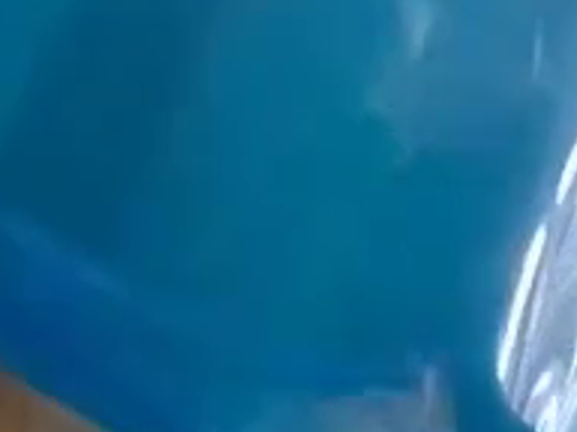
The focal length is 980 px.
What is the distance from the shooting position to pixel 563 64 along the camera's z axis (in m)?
0.112

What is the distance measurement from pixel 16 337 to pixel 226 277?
23 mm

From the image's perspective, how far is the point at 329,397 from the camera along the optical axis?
0.109 meters

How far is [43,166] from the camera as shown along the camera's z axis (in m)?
0.100

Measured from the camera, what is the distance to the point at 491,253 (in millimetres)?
112

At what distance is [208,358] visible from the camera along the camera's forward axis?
0.106m

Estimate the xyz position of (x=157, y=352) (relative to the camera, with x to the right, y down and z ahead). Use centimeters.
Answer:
(-1.4, 1.5, 10.5)

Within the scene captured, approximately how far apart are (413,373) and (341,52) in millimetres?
37

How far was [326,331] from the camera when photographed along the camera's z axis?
108 mm

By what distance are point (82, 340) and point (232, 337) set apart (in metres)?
0.016

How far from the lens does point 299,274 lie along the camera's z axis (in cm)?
10.7

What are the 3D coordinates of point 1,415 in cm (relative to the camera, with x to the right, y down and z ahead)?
(-3.0, 2.1, 10.1)

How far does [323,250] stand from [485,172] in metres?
0.021

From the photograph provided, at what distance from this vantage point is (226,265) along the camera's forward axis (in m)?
0.105

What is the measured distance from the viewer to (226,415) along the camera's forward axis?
0.107 meters

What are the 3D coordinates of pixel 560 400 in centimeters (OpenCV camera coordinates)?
(3.3, 2.2, 11.6)
